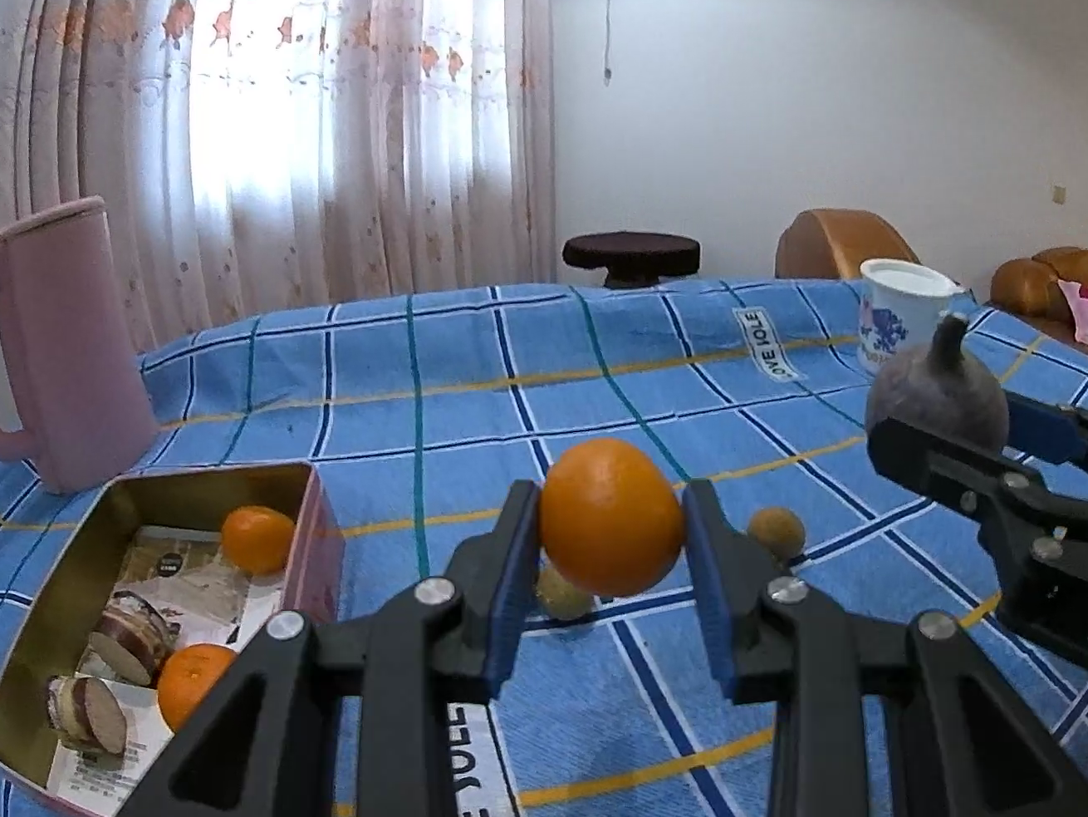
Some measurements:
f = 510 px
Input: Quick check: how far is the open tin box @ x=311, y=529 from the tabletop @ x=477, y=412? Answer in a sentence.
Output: The open tin box and the tabletop are 186 millimeters apart.
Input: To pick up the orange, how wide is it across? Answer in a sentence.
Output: The real width of the orange is roughly 32 millimeters.
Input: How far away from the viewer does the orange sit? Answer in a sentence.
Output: The depth of the orange is 105 millimeters.
